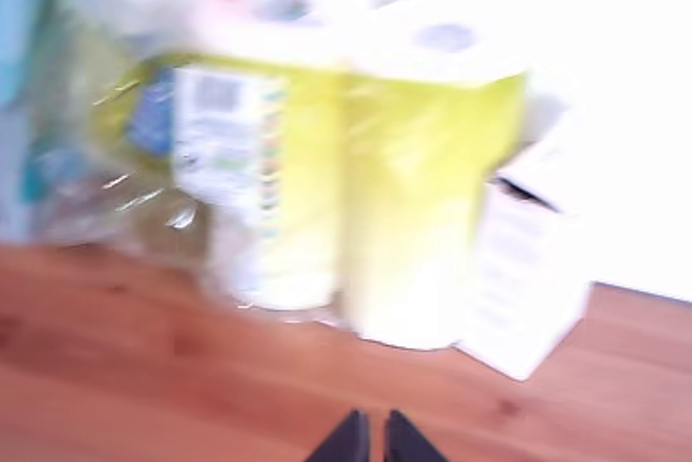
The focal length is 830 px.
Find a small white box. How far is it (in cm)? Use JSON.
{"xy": [529, 286], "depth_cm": 53.5}
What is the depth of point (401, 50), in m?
0.50
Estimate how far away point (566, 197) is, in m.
0.50
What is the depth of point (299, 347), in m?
0.60
